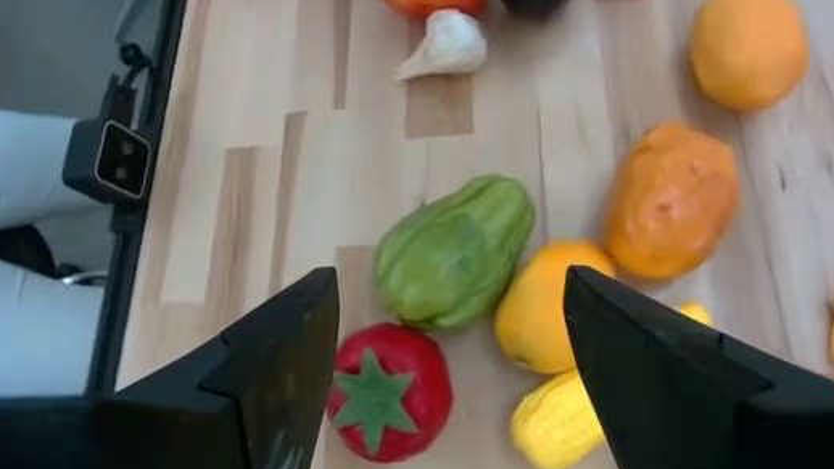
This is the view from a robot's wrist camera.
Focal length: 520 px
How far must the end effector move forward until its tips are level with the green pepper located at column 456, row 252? Approximately 147mm.
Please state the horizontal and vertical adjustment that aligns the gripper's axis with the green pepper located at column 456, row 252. 16mm to the right; 62mm down.
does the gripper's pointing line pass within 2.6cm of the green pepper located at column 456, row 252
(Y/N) N.
